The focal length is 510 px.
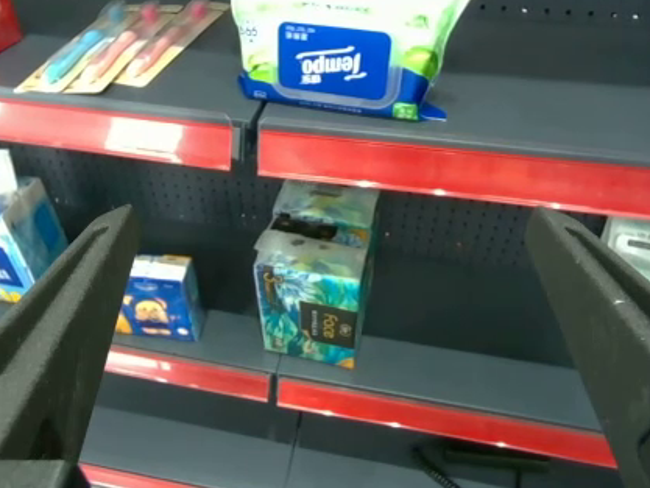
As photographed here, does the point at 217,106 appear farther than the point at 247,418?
No

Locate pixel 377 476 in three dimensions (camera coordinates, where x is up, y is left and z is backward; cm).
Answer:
(-44.2, -10.2, -98.8)

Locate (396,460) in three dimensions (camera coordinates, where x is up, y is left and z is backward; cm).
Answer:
(-42.1, -14.0, -100.9)

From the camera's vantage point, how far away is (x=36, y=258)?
0.721 metres

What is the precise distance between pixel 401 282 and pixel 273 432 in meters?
0.427

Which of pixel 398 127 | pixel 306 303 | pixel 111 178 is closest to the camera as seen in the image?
pixel 398 127

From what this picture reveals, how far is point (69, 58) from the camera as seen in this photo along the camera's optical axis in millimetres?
504

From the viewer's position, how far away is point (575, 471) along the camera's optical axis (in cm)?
101.0

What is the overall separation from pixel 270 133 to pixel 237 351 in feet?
1.301

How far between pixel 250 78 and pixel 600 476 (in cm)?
99.3

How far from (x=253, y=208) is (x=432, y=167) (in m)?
0.498

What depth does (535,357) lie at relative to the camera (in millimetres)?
766

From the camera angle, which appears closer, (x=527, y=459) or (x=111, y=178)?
(x=111, y=178)

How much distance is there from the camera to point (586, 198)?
417 mm

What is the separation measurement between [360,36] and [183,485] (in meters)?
0.869

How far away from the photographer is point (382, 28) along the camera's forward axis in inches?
15.91

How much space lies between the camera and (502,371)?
2.445 feet

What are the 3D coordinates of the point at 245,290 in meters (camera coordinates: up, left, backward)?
(-0.075, 0.125, -0.822)

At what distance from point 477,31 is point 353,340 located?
402 millimetres

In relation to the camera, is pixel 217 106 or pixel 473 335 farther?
pixel 473 335

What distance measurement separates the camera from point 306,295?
63.0 centimetres

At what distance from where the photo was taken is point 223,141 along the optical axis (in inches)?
17.46

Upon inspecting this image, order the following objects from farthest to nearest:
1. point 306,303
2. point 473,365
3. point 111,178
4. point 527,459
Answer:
point 527,459
point 111,178
point 473,365
point 306,303
